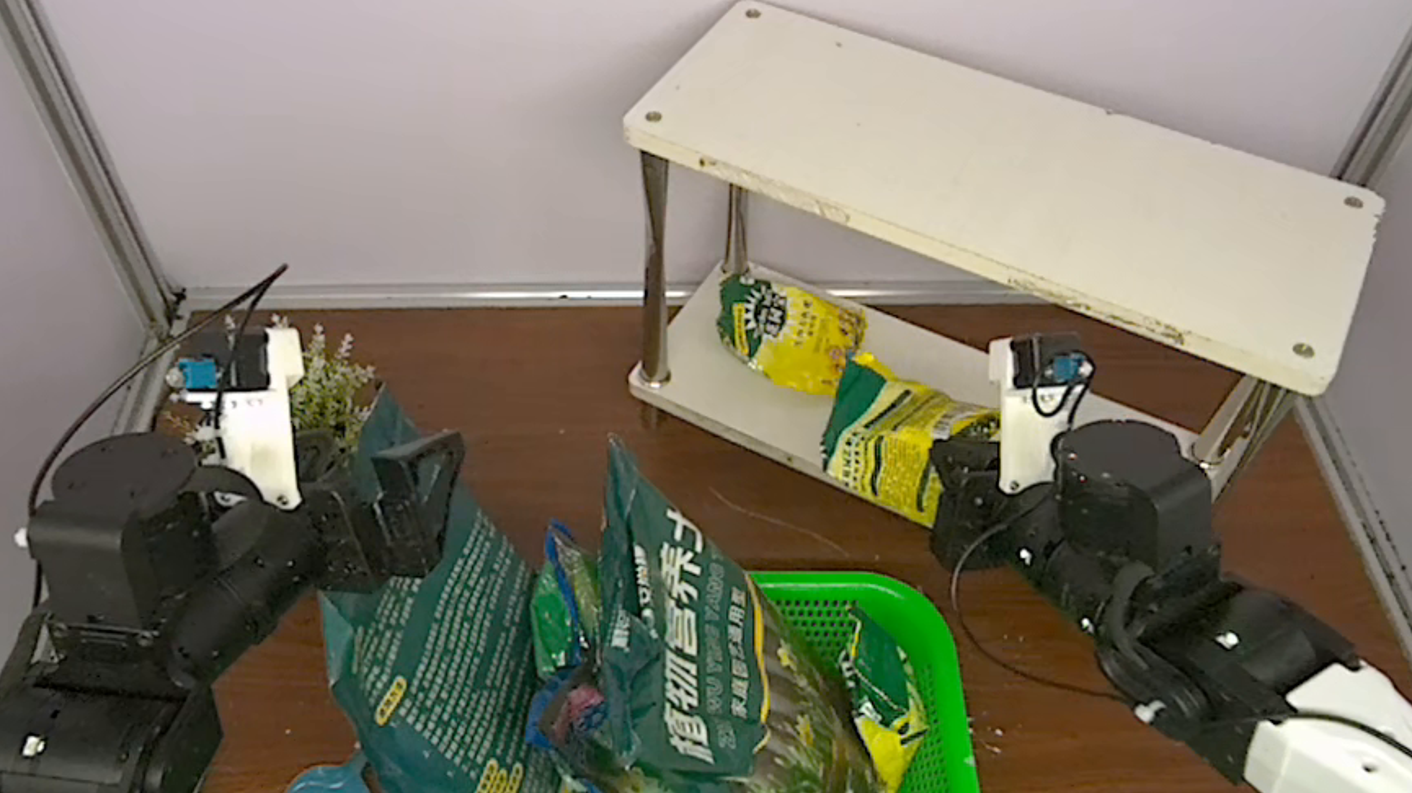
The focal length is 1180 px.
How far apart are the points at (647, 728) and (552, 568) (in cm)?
16.6
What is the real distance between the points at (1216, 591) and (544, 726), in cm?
37.9
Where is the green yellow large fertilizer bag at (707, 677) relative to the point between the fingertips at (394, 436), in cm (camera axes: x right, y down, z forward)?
18.4, 14.9, 3.7
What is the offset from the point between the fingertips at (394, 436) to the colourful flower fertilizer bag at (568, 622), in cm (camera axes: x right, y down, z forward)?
9.5, 12.6, 9.3
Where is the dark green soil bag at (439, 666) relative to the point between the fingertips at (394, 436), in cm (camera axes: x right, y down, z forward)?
2.0, 14.2, 3.7
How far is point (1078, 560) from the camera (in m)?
0.603
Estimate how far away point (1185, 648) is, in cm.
55.7
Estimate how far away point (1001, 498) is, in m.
0.690
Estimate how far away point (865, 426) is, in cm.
84.9
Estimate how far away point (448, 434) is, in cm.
64.9
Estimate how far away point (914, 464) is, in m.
0.808
